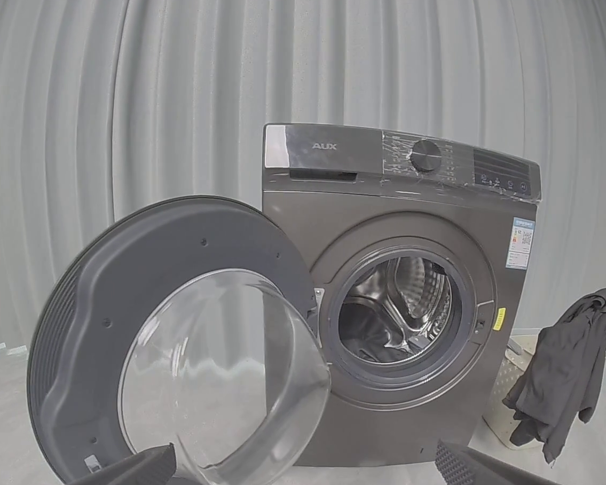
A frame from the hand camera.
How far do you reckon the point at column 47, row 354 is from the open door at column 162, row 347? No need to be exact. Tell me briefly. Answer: It comes to 4 inches.
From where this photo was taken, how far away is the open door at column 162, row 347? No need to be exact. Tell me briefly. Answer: It's 9 inches away.
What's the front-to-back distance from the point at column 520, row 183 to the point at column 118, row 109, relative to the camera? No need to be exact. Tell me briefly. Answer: The point at column 118, row 109 is 17 inches farther back.
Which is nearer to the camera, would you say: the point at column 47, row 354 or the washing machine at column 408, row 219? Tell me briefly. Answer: The point at column 47, row 354, it seems.
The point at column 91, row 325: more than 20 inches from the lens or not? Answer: Nope
